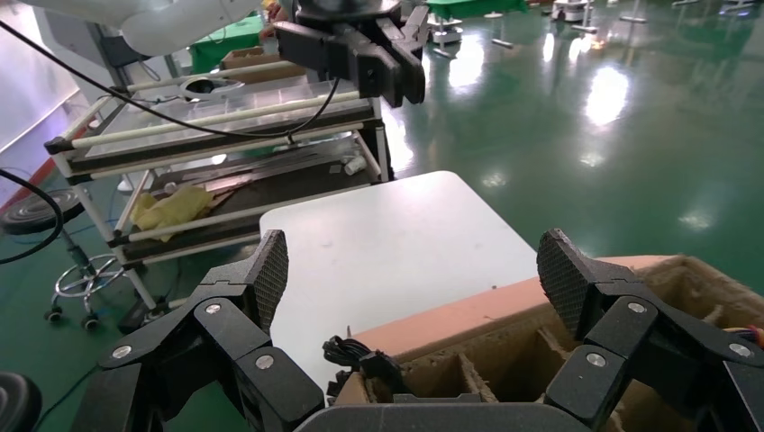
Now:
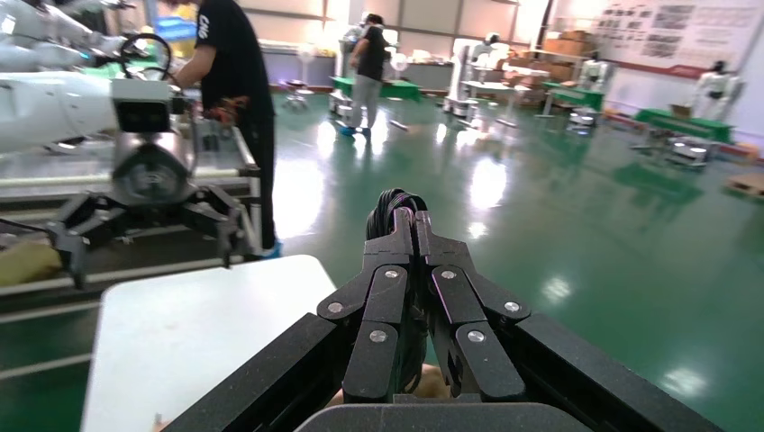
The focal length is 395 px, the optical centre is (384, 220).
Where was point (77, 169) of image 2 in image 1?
[213, 111]
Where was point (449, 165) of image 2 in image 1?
[562, 78]
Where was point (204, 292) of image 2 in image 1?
[350, 212]
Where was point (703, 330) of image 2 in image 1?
out of view
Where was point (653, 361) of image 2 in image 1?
out of view
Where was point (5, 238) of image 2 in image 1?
[168, 187]
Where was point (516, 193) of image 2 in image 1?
[654, 100]
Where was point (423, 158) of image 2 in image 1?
[532, 76]
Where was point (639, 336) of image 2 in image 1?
out of view
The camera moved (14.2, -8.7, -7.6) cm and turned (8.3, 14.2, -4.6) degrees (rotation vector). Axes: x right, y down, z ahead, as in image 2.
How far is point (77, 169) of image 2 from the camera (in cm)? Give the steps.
Same point in image 1: (213, 111)
Lens distortion: small
Without the rotation = (213, 111) rotated by (-8.3, -14.2, 4.6) degrees = (97, 140)
Shift in y = 140 - 169 = -29 px
Pixels from centre = 140 - 220 = -80 px
Depth = (focal length * move down - pixels from centre * move ahead) / shift = (395 * (-8.7) - (-80) * (-7.6)) / (-29) = (-3436.5 - 608) / (-29) = -4044.5 / (-29) = 139.5 cm
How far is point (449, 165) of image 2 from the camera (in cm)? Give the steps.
Same point in image 1: (562, 78)
Lens distortion: small
Without the rotation = (562, 78) rotated by (-8.3, -14.2, 4.6) degrees = (457, 157)
Shift in x = 457 - 449 = 8 px, too small to triangulate
Depth by eye: about 482.7 cm
